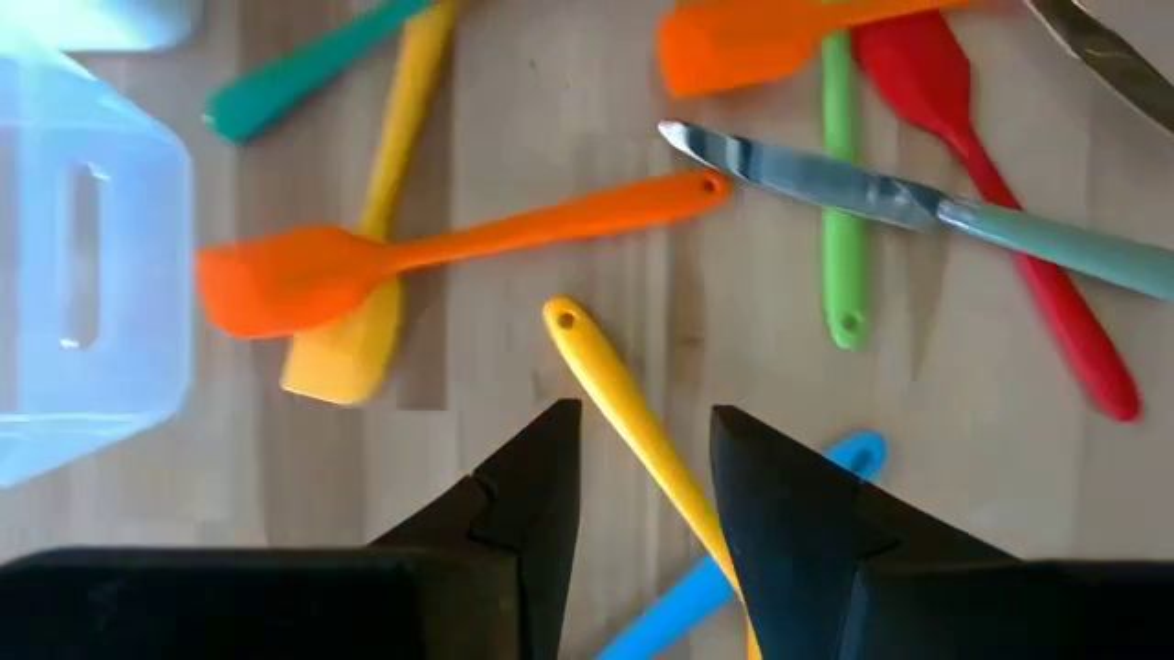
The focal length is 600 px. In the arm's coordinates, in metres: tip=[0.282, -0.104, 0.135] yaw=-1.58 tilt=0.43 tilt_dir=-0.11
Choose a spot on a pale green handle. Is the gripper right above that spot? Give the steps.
Pale green handle: at (1055, 244)
Going straight down, the gripper lands at: (604, 409)
Error right in the image ≈ 0.177 m
Error up in the image ≈ 0.064 m
Image right, in the arm's axes = (cos(yaw), sin(yaw)) = (cos(-1.58), sin(-1.58)) = (-0.009, -1.000)
Image up, in the arm's axes = (-sin(yaw), cos(yaw)) = (1.000, -0.009)
Move = error right × image right + error up × image up = 0.177 × (-0.009, -1.000) + 0.064 × (1.000, -0.009) = (0.062, -0.178) m
Target = tip + move = (0.282, -0.104) + (0.062, -0.178) = (0.344, -0.282) m
Length of the move = √(0.062² + (-0.178)²) = 0.188 m
Lined up (within 0.02 m)? 0.188 ≥ 0.02, so no
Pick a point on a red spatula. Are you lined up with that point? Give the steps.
Red spatula: at (989, 184)
Going straight down, the gripper lands at: (604, 409)
Error right in the image ≈ 0.158 m
Error up in the image ≈ 0.090 m
Image right, in the arm's axes = (cos(yaw), sin(yaw)) = (cos(-1.58), sin(-1.58)) = (-0.009, -1.000)
Image up, in the arm's axes = (-sin(yaw), cos(yaw)) = (1.000, -0.009)
Move = error right × image right + error up × image up = 0.158 × (-0.009, -1.000) + 0.090 × (1.000, -0.009) = (0.089, -0.159) m
Target = tip + move = (0.282, -0.104) + (0.089, -0.159) = (0.371, -0.263) m
Length of the move = √(0.089² + (-0.159)²) = 0.182 m
Lined up (within 0.02 m)? 0.182 ≥ 0.02, so no
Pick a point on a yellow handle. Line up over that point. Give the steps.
Yellow handle: at (633, 431)
Going straight down, the gripper lands at: (604, 409)
Error right in the image ≈ 0.011 m
Error up in the image ≈ -0.009 m
Image right, in the arm's axes = (cos(yaw), sin(yaw)) = (cos(-1.58), sin(-1.58)) = (-0.009, -1.000)
Image up, in the arm's axes = (-sin(yaw), cos(yaw)) = (1.000, -0.009)
Move = error right × image right + error up × image up = 0.011 × (-0.009, -1.000) + (-0.009) × (1.000, -0.009) = (-0.009, -0.011) m
Target = tip + move = (0.282, -0.104) + (-0.009, -0.011) = (0.273, -0.115) m
Length of the move = √((-0.009)² + (-0.011)²) = 0.014 m
Lined up before the move (within 0.02 m)? 0.014 < 0.02, so yes
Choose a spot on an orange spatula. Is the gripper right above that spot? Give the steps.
Orange spatula: at (367, 257)
Going straight down, the gripper lands at: (604, 409)
Error right in the image ≈ -0.091 m
Error up in the image ≈ 0.058 m
Image right, in the arm's axes = (cos(yaw), sin(yaw)) = (cos(-1.58), sin(-1.58)) = (-0.009, -1.000)
Image up, in the arm's axes = (-sin(yaw), cos(yaw)) = (1.000, -0.009)
Move = error right × image right + error up × image up = -0.091 × (-0.009, -1.000) + 0.058 × (1.000, -0.009) = (0.059, 0.090) m
Target = tip + move = (0.282, -0.104) + (0.059, 0.090) = (0.341, -0.014) m
Length of the move = √(0.059² + 0.090²) = 0.108 m
Lined up (within 0.02 m)? 0.108 ≥ 0.02, so no
